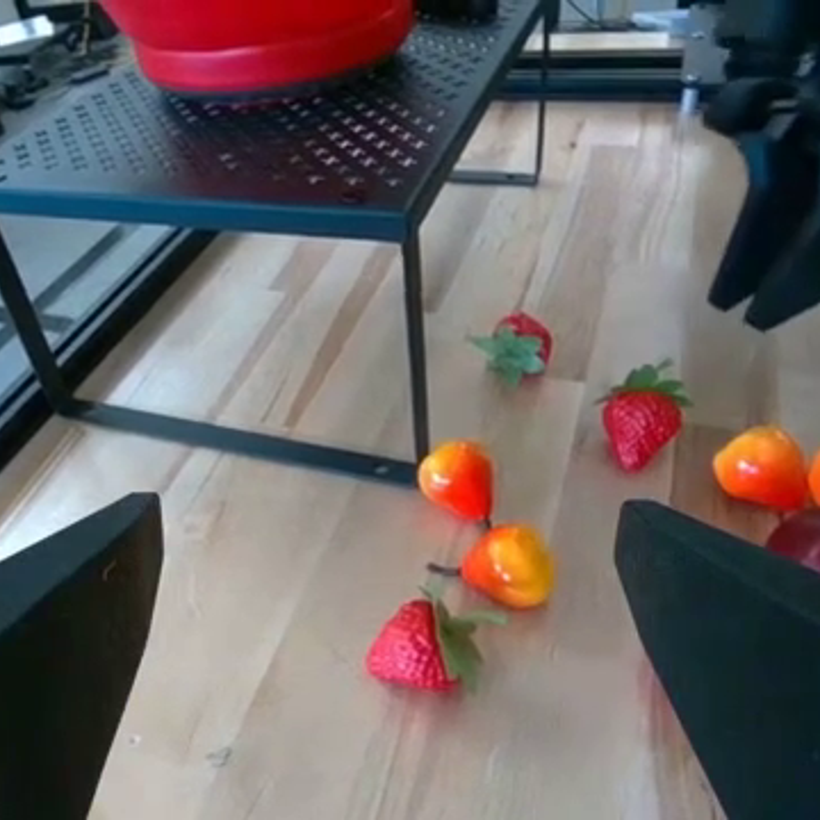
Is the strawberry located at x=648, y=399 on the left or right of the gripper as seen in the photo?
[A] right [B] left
A
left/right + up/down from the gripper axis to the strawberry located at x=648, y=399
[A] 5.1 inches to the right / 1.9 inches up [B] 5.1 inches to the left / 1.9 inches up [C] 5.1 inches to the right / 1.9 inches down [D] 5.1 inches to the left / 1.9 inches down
C
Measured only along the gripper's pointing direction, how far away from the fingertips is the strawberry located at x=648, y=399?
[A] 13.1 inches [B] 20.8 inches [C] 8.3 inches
C
